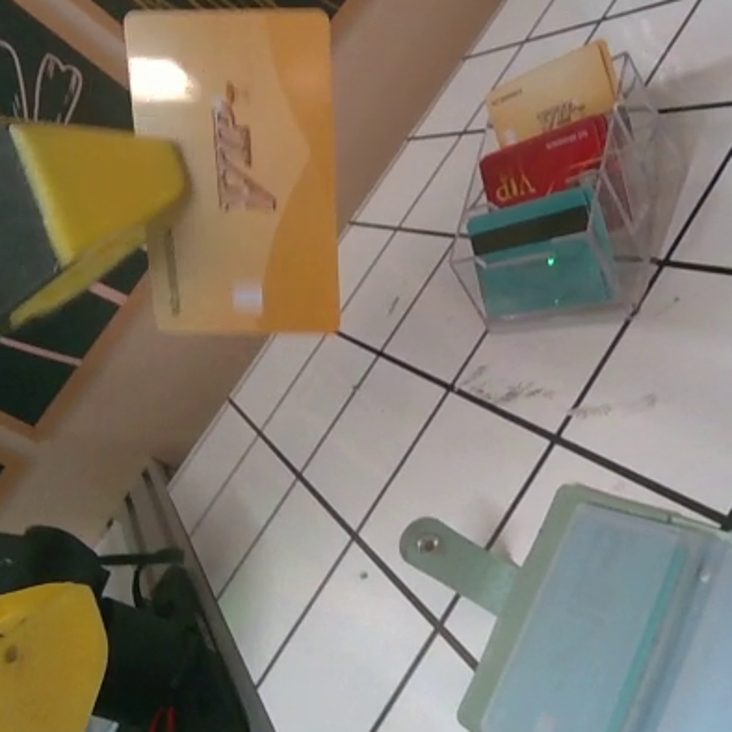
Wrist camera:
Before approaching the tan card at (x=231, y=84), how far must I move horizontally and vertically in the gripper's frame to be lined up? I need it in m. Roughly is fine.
left: 0.06 metres, up: 0.05 metres
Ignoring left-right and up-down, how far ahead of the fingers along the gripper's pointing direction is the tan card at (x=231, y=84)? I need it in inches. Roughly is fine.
5 inches
